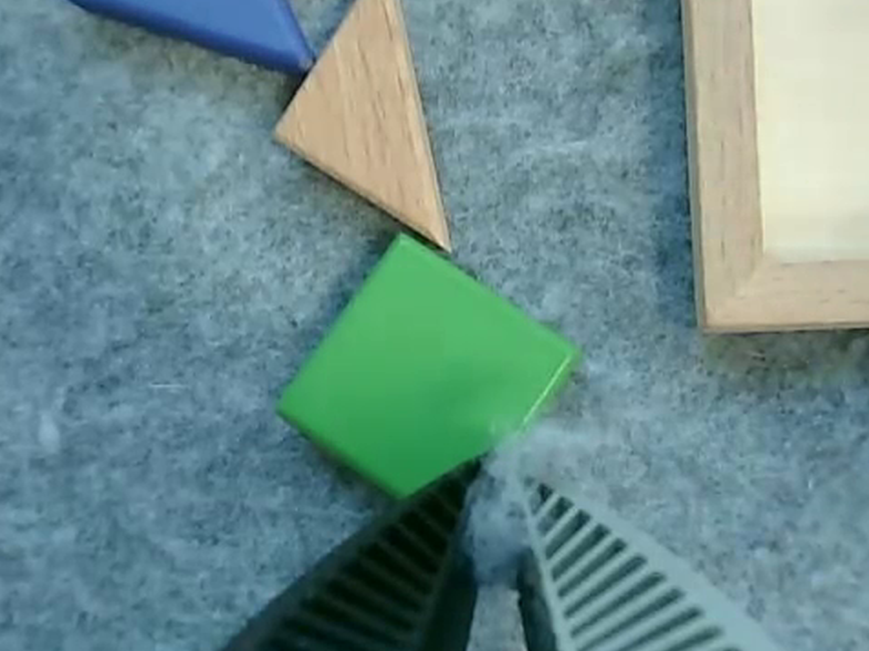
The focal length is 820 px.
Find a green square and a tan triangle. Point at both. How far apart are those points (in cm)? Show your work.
Green square: pixel (426, 367), depth ≈ 12.9 cm
Tan triangle: pixel (371, 108), depth ≈ 13.4 cm
Difference across the image ≈ 4.3 cm
Depth difference = 13.4 - 12.9 = 0.5 cm
Distance = √(difference across the image² + depth difference²) = √(4.3² + 0.5²) = 4.3 cm
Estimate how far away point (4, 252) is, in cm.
14.5
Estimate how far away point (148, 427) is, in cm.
14.1
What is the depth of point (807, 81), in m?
0.137
